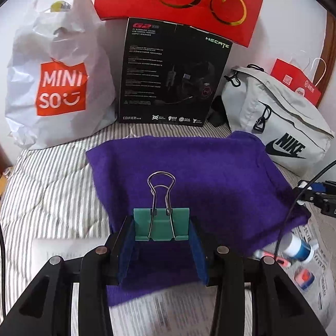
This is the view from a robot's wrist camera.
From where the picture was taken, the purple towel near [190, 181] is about 25.3 cm away.
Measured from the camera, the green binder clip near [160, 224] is 10.9 cm away.
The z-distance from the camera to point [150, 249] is 16.7 cm.
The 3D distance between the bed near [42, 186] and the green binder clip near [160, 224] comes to 21.4 cm.
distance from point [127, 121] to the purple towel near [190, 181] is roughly 19.6 cm
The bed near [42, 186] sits 19.4 cm from the camera.
